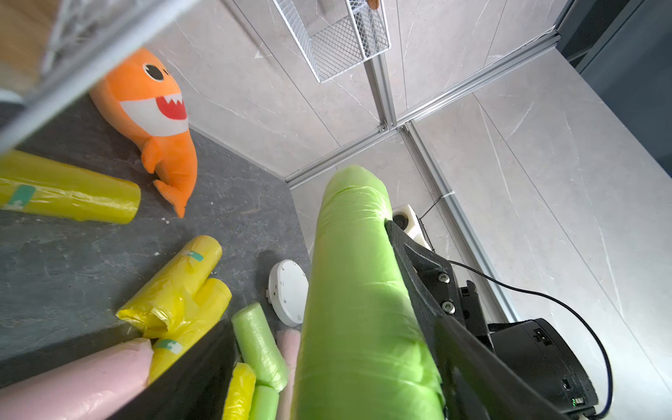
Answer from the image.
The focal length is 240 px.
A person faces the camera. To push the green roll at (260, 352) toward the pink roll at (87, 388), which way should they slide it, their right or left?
right
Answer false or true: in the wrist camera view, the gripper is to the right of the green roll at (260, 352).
true
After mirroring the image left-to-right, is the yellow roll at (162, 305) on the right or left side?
right
